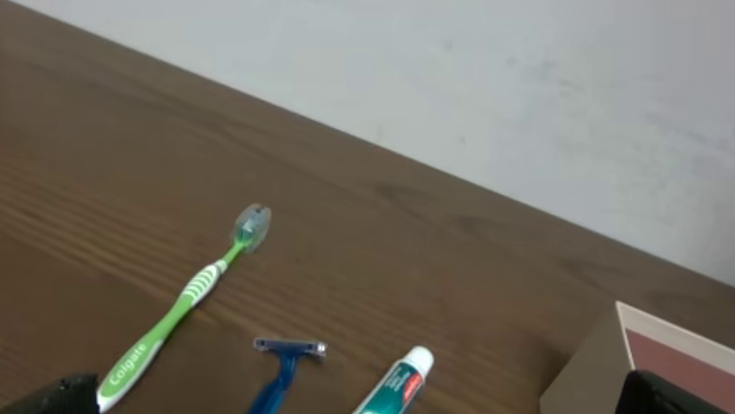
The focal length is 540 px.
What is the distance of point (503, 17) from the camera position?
53.9 cm

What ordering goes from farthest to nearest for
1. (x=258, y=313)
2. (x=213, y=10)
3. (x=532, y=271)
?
1. (x=213, y=10)
2. (x=532, y=271)
3. (x=258, y=313)

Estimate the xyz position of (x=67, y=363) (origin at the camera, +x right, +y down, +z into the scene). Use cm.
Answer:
(-15.4, 8.0, 26.9)

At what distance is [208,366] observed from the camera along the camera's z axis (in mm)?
296

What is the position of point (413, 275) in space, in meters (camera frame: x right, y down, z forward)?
(0.036, 0.055, 0.437)

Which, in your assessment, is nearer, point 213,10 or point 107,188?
point 107,188

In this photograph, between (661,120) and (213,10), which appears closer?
(661,120)

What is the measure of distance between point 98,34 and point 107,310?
0.451 metres

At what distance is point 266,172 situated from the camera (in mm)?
496

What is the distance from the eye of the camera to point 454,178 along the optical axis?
62.3 centimetres

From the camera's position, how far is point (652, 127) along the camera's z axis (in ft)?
1.835

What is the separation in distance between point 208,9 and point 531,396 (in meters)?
0.503

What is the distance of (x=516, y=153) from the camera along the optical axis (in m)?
0.600

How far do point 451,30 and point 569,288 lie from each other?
278mm

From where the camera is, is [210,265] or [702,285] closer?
[210,265]

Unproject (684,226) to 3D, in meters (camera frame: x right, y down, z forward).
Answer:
(0.348, 0.022, 0.602)

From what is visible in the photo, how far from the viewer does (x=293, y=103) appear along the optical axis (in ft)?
2.044

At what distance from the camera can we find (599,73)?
21.47 inches

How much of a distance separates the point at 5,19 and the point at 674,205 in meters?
0.767

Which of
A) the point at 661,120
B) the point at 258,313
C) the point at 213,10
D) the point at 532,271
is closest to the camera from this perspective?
the point at 258,313

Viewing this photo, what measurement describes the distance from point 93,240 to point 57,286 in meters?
0.048

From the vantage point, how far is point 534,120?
57.9 centimetres

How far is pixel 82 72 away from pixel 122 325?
35.4cm
